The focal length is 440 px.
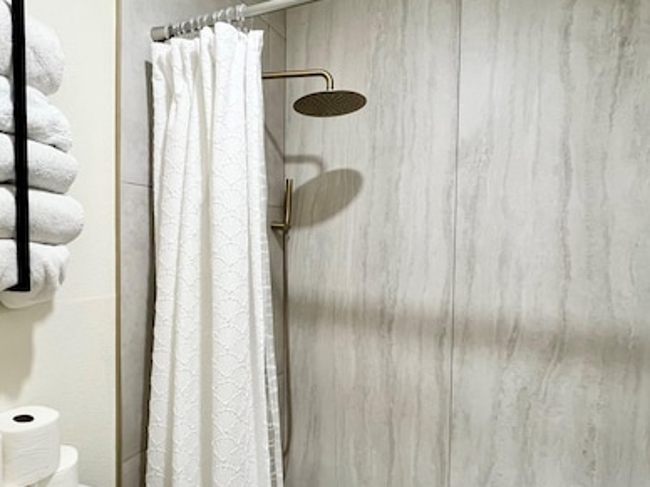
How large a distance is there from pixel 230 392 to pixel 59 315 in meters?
0.39

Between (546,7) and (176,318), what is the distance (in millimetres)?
1404

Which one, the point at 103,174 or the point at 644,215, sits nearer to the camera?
the point at 103,174

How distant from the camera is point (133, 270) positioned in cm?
106

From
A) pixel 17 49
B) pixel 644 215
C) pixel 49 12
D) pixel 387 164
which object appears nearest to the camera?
pixel 17 49

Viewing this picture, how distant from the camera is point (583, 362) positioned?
134 centimetres

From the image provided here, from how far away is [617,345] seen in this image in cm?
132

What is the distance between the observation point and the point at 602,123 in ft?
4.36

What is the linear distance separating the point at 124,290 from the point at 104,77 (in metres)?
0.48

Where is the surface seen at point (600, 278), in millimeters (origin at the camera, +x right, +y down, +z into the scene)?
(813, 106, 1326)

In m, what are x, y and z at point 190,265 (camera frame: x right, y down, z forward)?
(-0.31, 0.05, 1.01)

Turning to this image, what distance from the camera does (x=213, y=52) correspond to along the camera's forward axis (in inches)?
40.4

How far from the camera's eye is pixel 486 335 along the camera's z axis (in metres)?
1.44

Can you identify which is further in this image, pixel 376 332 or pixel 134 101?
pixel 376 332

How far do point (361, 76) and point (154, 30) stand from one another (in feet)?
2.45

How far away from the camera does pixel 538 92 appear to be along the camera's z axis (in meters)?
1.39

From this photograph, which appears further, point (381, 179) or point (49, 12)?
point (381, 179)

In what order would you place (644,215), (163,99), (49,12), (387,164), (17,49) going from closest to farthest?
(17,49) → (49,12) → (163,99) → (644,215) → (387,164)

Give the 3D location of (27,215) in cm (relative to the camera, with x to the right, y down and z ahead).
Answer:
(-49, -5, 71)

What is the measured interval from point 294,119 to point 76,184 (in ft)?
3.06

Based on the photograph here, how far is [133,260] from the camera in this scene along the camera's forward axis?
106 cm

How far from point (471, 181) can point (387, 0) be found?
2.28ft

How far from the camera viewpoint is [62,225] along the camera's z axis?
796 mm
